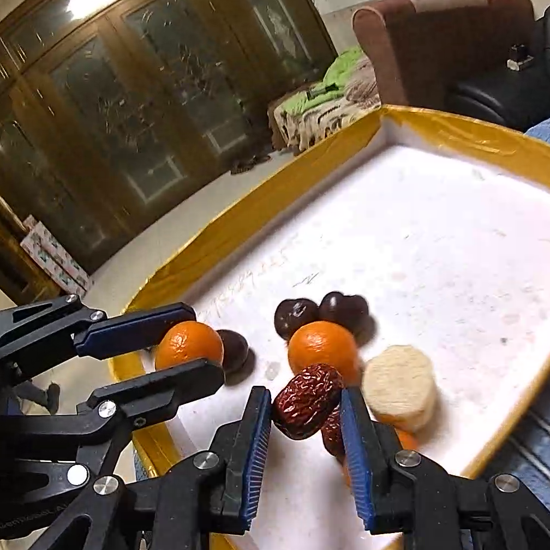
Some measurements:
- Is the red date at 305,399 over 0.04 metres across? Return a boolean.
- False
- Someone wants to drag the red date at 305,399 to the pale round slice at 400,388. Do they drag it right or left in the picture?
- Right.
